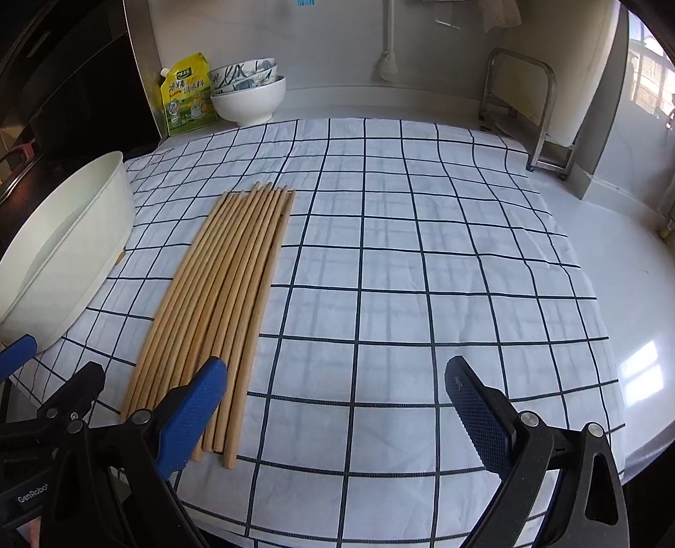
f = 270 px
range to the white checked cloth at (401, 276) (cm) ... 18.9
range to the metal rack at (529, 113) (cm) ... 26.9
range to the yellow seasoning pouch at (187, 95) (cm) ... 41.6
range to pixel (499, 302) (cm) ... 16.9
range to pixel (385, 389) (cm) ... 13.9
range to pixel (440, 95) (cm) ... 41.5
